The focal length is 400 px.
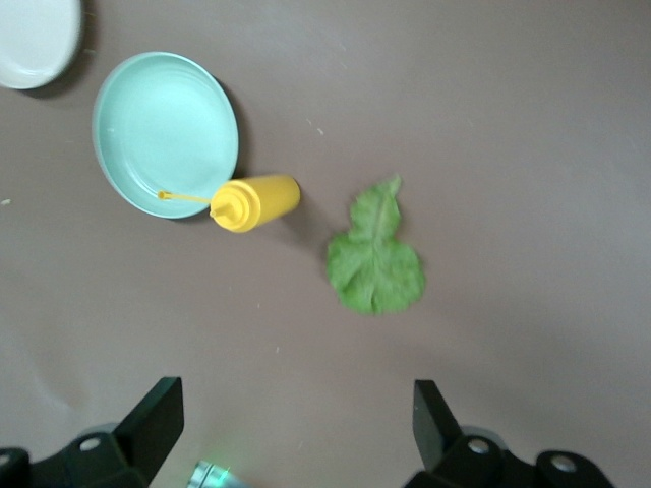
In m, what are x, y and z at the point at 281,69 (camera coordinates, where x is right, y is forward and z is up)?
(-0.055, 0.460, 0.207)

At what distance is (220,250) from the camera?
529mm

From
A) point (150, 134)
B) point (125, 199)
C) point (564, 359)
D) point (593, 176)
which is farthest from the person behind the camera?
point (125, 199)

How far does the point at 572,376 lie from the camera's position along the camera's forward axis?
45.7 cm

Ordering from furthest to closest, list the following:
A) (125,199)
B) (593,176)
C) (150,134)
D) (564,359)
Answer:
(125,199), (150,134), (564,359), (593,176)

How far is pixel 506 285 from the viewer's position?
17.83 inches

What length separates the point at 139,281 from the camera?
1.867 ft

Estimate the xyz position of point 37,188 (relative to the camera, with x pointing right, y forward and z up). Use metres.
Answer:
(-0.430, 0.576, 0.084)

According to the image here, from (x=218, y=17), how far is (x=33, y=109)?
0.307m

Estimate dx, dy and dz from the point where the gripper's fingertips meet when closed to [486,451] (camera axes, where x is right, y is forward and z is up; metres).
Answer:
(0.052, -0.063, 0.006)

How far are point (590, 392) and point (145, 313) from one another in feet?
1.945

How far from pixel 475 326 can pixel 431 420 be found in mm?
383

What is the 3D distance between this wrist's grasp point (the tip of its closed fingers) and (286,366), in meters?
0.396

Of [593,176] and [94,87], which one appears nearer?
[593,176]

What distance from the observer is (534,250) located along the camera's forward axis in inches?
17.25

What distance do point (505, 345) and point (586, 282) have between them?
0.114 m

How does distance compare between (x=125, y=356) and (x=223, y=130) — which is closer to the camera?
(x=223, y=130)

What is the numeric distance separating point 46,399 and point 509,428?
2.381 ft

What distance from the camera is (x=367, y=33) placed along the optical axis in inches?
16.95

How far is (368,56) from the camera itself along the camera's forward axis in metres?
0.435

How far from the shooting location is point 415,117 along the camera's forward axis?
43.8cm

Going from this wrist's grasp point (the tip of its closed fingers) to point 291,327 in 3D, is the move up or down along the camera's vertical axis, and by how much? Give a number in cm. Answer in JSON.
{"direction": "down", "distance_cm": 5.1}

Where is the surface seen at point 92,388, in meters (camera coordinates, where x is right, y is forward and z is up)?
(-0.384, 0.633, -0.233)

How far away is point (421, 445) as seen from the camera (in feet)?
0.447

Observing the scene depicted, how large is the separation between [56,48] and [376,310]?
0.536 metres

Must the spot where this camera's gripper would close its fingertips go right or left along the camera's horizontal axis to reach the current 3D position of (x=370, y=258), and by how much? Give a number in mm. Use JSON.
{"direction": "right", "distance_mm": 62}
